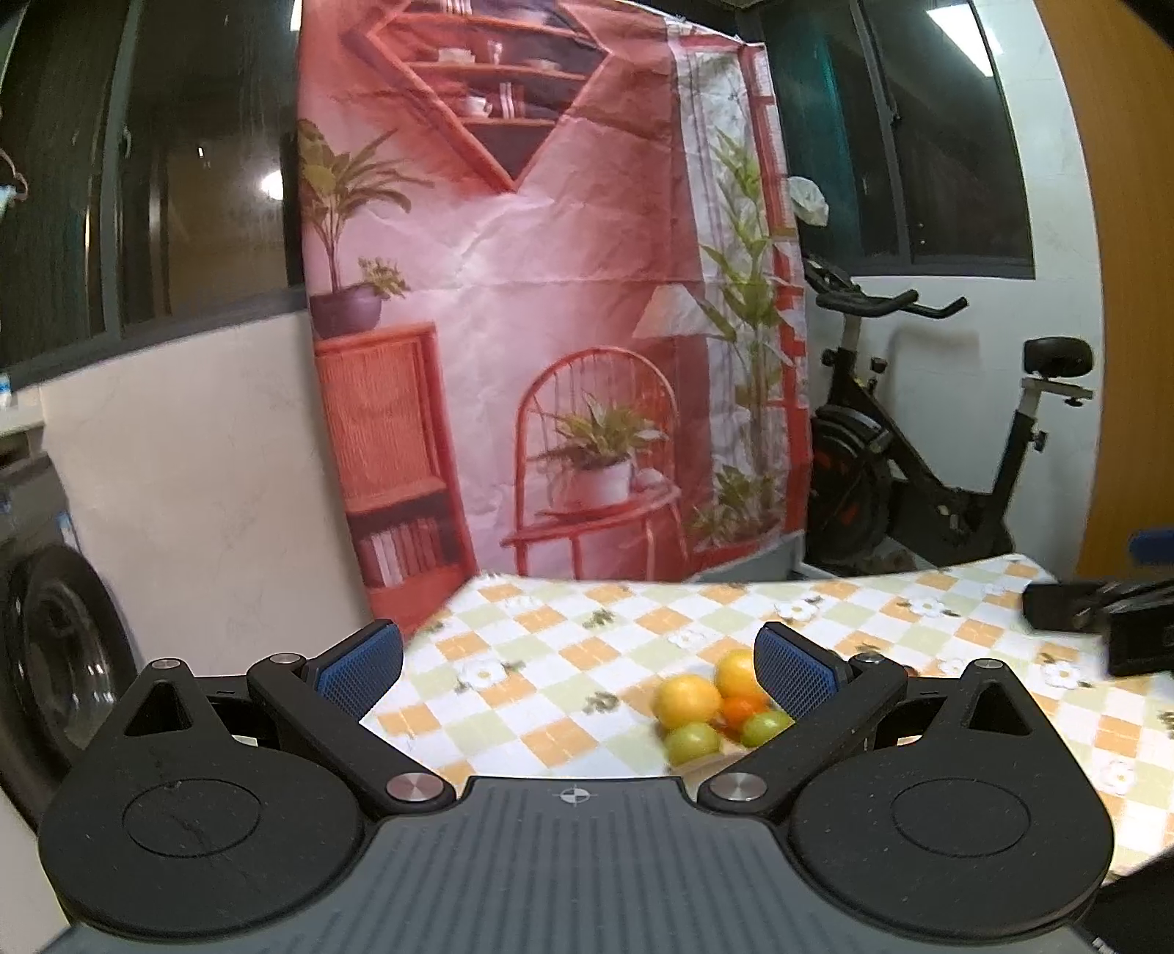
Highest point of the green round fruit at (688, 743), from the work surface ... 3.8 cm
